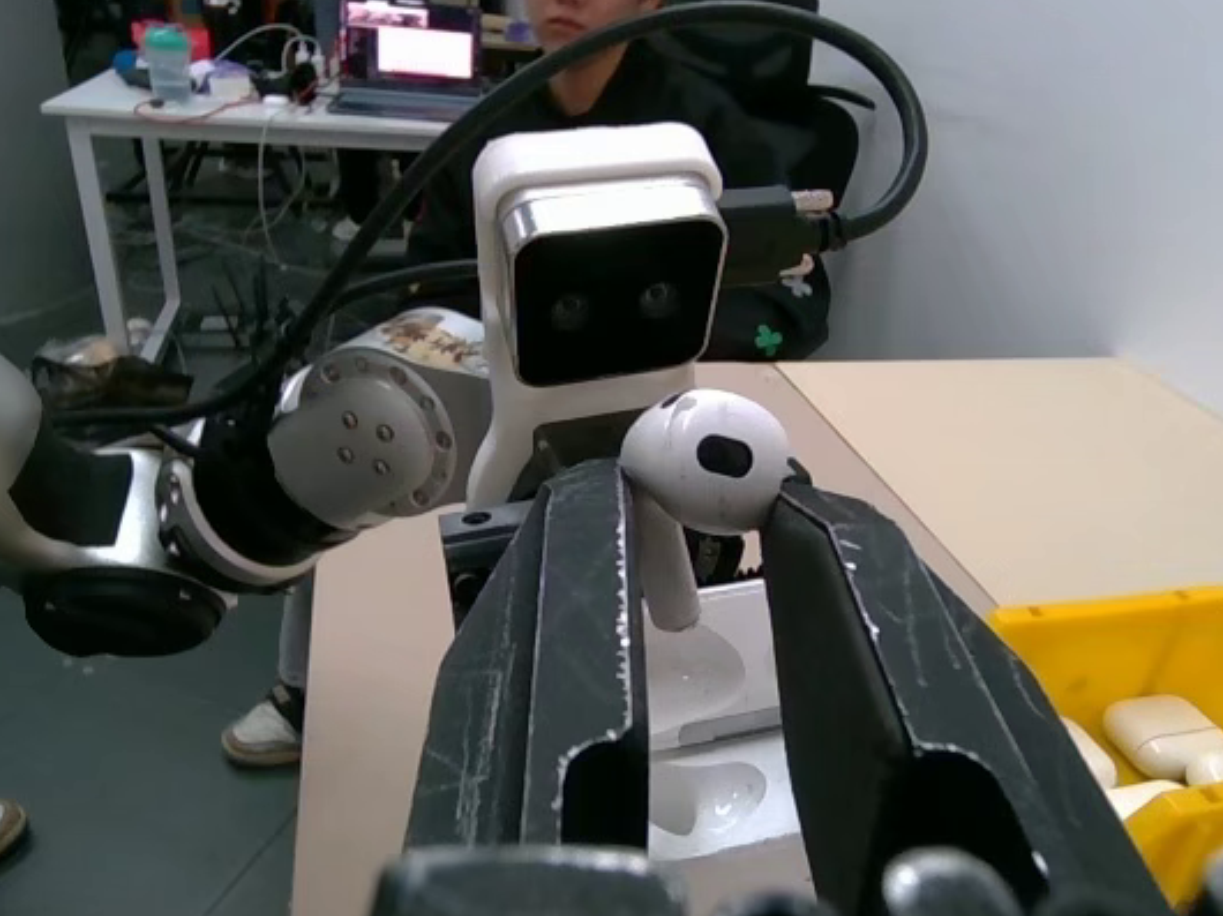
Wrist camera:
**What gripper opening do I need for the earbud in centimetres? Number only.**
1.7

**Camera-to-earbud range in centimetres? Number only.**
9.7

